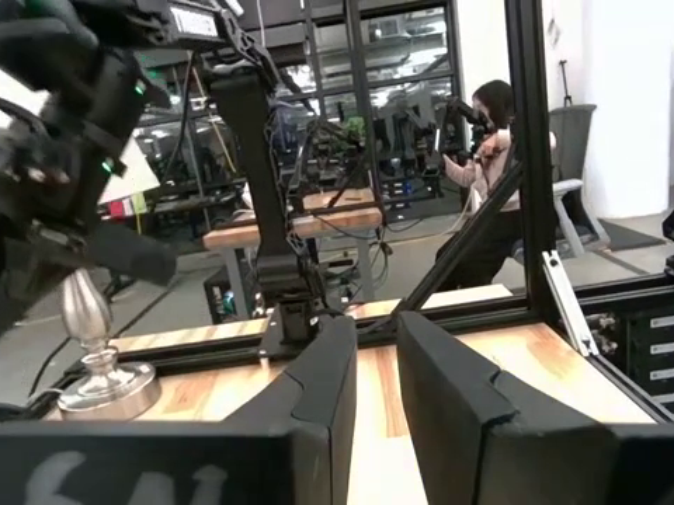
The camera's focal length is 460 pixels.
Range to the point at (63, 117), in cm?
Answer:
Roughly 28.9 cm
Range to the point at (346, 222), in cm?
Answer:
Roughly 185.6 cm
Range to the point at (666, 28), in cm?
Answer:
Roughly 352.1 cm
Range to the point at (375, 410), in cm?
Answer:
Roughly 51.6 cm
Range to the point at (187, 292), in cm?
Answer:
Roughly 371.7 cm
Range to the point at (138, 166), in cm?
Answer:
Roughly 55.1 cm
